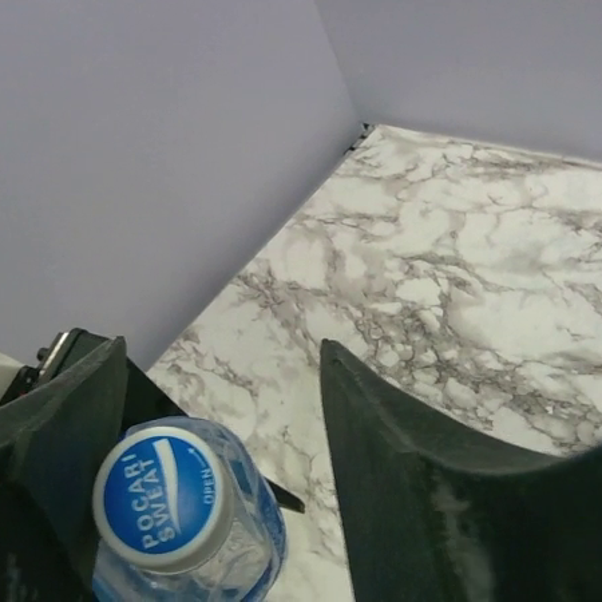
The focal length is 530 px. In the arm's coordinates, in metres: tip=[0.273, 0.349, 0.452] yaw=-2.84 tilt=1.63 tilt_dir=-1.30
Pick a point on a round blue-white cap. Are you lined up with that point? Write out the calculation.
Round blue-white cap: pixel (163, 502)
Where the gripper would land if lowered straight down: below the image
Gap right in the image ≈ -0.006 m
Gap up in the image ≈ -0.046 m (measured parallel to the ground, though from here the point appears above the landing spot)
Image right, in the arm's axes = (cos(yaw), sin(yaw)) = (cos(-2.84), sin(-2.84)) = (-0.955, -0.297)
Image up, in the arm's axes = (-sin(yaw), cos(yaw)) = (0.297, -0.955)
Move = gap right · image right + gap up · image up = -0.006 · (-0.955, -0.297) + (-0.046) · (0.297, -0.955) = (-0.008, 0.046) m
New position = tip + move = (0.273, 0.349) + (-0.008, 0.046) = (0.265, 0.395) m
Distance to move = √((-0.008)² + 0.046²) = 0.047 m
Lined up (within 0.02 m)? 0.047 ≥ 0.02, so no
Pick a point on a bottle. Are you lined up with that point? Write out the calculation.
Bottle: pixel (186, 514)
Where the gripper would land if lowered straight down: below the image
Gap right in the image ≈ -0.003 m
Gap up in the image ≈ -0.048 m (measured parallel to the ground, though from here the point appears above the landing spot)
Image right, in the arm's axes = (cos(yaw), sin(yaw)) = (cos(-2.84), sin(-2.84)) = (-0.955, -0.297)
Image up, in the arm's axes = (-sin(yaw), cos(yaw)) = (0.297, -0.955)
Move = gap right · image right + gap up · image up = -0.003 · (-0.955, -0.297) + (-0.048) · (0.297, -0.955) = (-0.011, 0.047) m
New position = tip + move = (0.273, 0.349) + (-0.011, 0.047) = (0.262, 0.396) m
Distance to move = √((-0.011)² + 0.047²) = 0.048 m
Lined up (within 0.02 m)? 0.048 ≥ 0.02, so no
